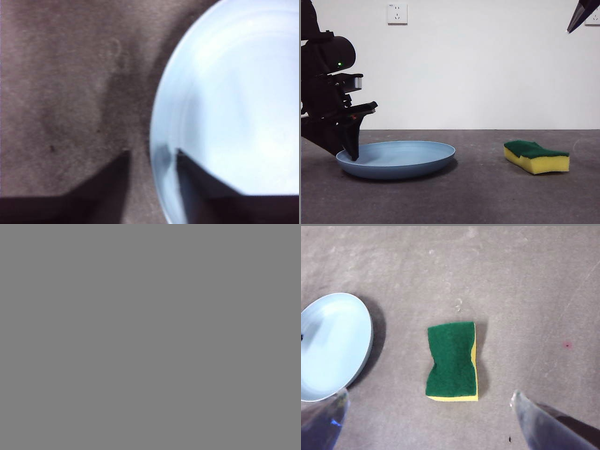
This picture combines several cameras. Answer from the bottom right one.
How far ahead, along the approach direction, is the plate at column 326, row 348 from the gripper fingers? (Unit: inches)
About 11.6 in
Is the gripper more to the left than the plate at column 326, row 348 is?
No
